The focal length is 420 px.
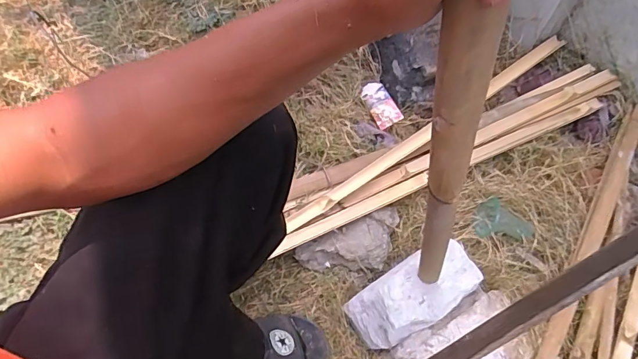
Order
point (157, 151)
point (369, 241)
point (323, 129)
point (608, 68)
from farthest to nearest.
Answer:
1. point (608, 68)
2. point (323, 129)
3. point (369, 241)
4. point (157, 151)

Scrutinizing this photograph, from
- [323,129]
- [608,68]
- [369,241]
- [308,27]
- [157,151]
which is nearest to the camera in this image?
[308,27]

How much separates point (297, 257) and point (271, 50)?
56.3 cm

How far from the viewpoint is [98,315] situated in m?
0.32

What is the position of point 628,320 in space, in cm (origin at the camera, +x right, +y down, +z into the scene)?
(48.8, 22.3, 66.7)

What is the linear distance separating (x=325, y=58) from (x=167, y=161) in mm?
115

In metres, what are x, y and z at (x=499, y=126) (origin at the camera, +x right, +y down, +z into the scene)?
(0.358, -0.105, 0.837)

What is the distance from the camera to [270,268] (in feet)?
2.49

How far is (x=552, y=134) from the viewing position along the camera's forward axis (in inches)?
31.87

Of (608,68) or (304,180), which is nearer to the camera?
(304,180)

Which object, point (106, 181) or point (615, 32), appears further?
point (615, 32)

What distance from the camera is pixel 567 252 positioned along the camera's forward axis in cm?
73.1

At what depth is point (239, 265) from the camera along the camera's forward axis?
1.467 feet

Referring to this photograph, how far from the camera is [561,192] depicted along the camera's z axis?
2.560 feet

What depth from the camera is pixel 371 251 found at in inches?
28.05

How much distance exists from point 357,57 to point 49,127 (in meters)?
0.74

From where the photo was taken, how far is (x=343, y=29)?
0.20 metres

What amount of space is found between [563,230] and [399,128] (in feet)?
1.14

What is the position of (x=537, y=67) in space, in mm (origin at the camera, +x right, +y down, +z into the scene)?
(476, -244, 919)

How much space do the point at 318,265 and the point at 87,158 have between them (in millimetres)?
544

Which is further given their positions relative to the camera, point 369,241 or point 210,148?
point 369,241

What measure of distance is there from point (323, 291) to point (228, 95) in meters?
0.57

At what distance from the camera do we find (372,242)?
0.72m
